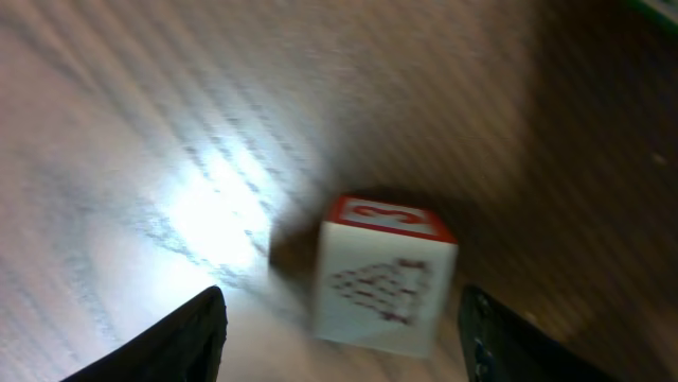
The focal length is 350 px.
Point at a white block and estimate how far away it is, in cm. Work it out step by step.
Location: (387, 242)
Edges: (319, 263), (447, 288)
Size in the image = √((447 − 319)² + (288 − 263)²) = 130 px
Actual size ≈ 3.1 cm
Depth = focal length × actual size / size in the image = 350 × 3.1 / 130 = 8.3 cm
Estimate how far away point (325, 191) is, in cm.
10.7
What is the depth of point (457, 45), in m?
0.095
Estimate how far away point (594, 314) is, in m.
0.107
